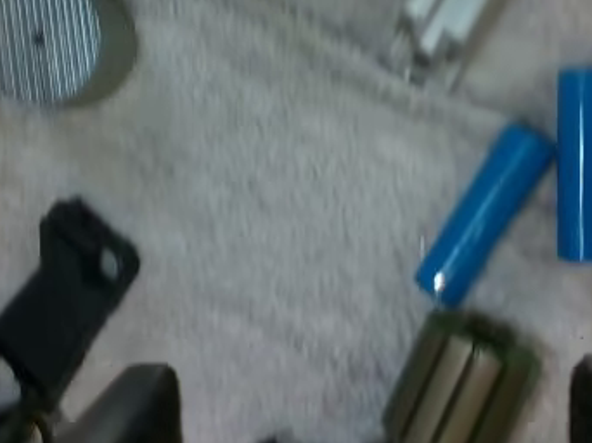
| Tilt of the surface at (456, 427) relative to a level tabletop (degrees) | 4 |
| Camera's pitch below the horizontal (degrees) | 73 |
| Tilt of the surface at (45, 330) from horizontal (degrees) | 8 |
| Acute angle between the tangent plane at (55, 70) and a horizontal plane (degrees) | 2 |
